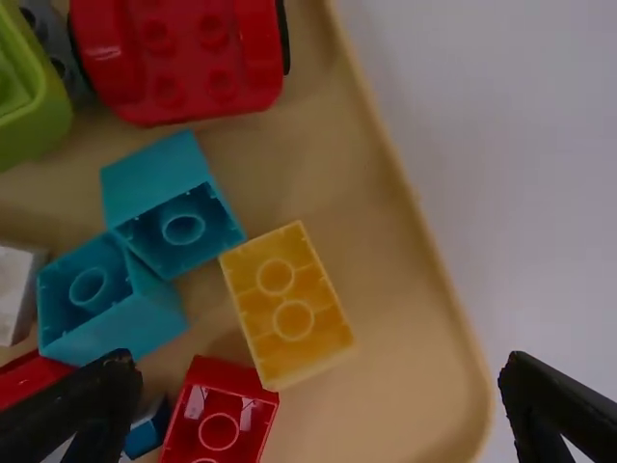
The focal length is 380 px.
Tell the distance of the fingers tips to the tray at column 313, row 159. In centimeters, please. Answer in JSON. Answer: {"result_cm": 8.0}
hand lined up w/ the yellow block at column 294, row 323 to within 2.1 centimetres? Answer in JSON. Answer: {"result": true}
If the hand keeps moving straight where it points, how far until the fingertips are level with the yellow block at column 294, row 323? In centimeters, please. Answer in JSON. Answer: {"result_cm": 2.7}
